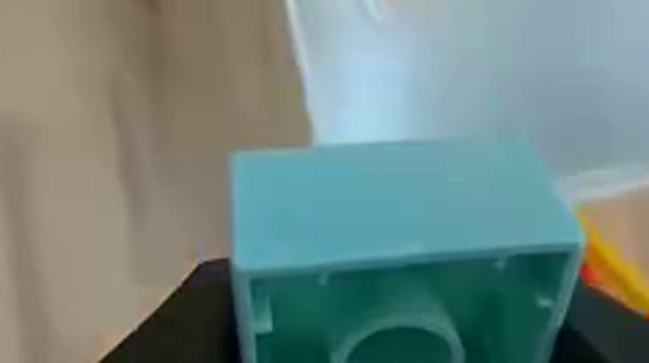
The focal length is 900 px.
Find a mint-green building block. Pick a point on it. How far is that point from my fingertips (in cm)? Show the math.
Where the fingertips would meet: pixel (394, 312), depth ≈ 10.9 cm
Mint-green building block: pixel (408, 243), depth ≈ 8.0 cm
Ahead = object depth − fingertip depth = 8.0 − 10.9 = -2.9 cm
Right of the fingertips ≈ -0.2 cm
Down from the fingertips ≈ -1.1 cm
Total distance = √(ahead² + right² + down²) = √((-2.9)² + (-0.2)² + (-1.1)²) = 3.1 cm
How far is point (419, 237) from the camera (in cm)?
8.0
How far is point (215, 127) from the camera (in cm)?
31.8
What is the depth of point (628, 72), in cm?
31.4
